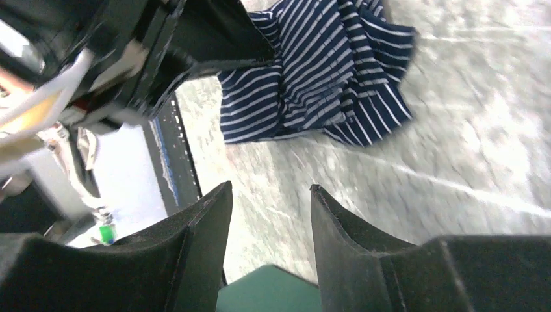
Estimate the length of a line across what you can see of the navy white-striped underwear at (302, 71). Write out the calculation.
Actual size ≈ 10.6 cm
Edge pixels: (235, 70), (404, 73)
Size in the image = √((404 − 235)² + (73 − 70)²) = 169 px
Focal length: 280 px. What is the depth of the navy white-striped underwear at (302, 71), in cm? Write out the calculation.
Distance from the camera = focal length × actual size ÷ size in the image = 280 × 10.6 ÷ 169 = 17.6 cm
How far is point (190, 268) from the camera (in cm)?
8.0
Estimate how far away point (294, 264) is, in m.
0.265
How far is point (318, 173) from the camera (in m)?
0.219
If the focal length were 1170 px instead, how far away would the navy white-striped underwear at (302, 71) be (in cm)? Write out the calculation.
Distance from the camera = focal length × actual size ÷ size in the image = 1170 × 10.6 ÷ 169 = 73.4 cm
